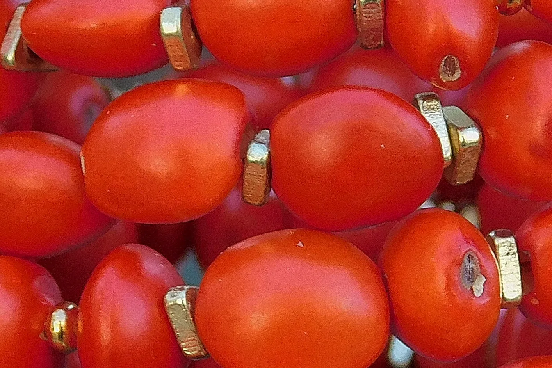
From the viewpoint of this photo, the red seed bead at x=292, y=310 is 14.2 centimeters away.
